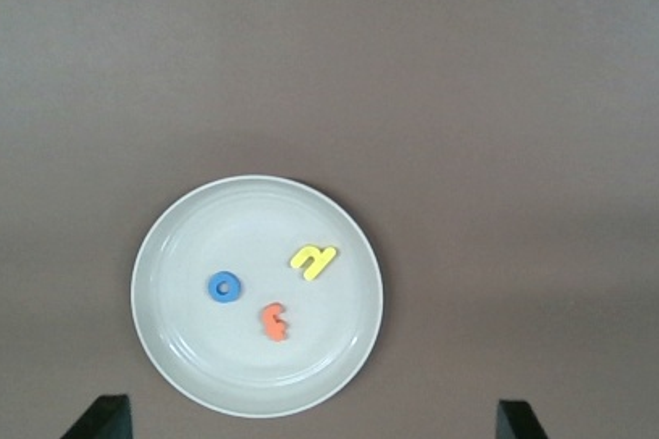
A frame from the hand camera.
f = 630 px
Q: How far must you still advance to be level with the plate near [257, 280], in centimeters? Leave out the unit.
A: 34
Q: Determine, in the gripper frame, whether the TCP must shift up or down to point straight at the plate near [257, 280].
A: down
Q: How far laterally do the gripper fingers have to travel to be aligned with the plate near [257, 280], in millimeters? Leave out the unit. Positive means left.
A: 70
